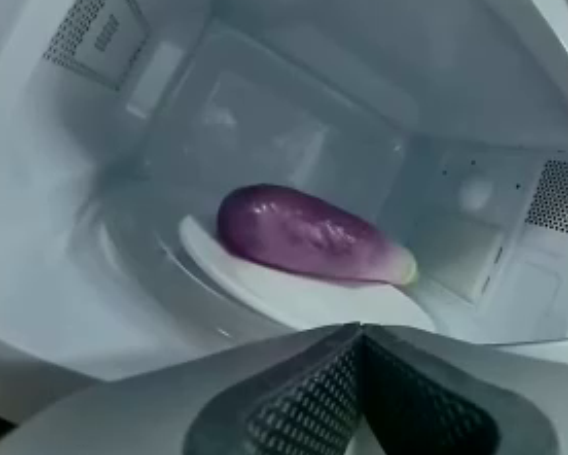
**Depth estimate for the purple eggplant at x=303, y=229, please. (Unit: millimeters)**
It's about 166 millimeters away.

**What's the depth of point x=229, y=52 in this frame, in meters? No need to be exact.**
That's 0.28 meters.

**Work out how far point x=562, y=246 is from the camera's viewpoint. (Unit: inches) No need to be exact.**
Somewhere near 6 inches.

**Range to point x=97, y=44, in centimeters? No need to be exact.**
The camera is 15 centimeters from point x=97, y=44.

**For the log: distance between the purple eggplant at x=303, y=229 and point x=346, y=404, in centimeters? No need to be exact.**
Around 9 centimeters, point to point.

